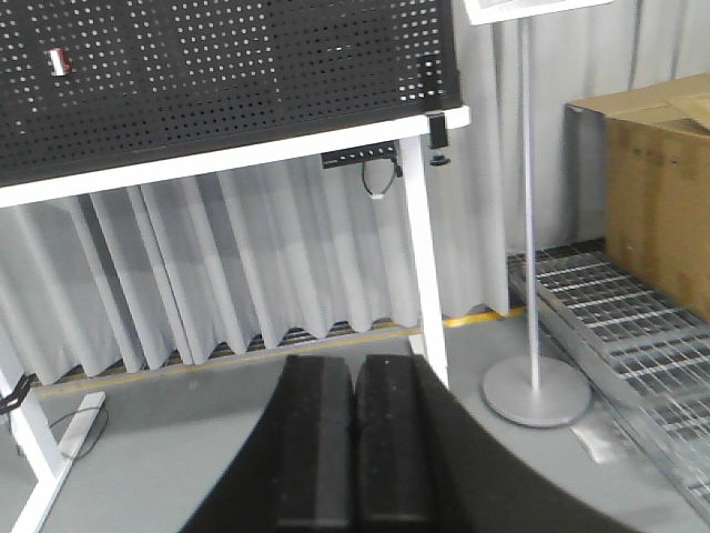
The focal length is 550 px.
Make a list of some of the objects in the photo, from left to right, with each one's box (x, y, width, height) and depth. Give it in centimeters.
1. black pegboard: [0, 0, 462, 185]; 85.7 cm
2. gray curtain: [0, 0, 710, 383]; 171.1 cm
3. white metal stand: [0, 323, 105, 210]; 142.7 cm
4. black clamp: [418, 53, 32, 114]; 90.3 cm
5. white metal stand: [483, 18, 108, 410]; 146.1 cm
6. metal wire rack: [536, 250, 174, 273]; 132.2 cm
7. cardboard box: [565, 74, 145, 167]; 179.5 cm
8. cardboard box: [574, 74, 136, 246]; 137.8 cm

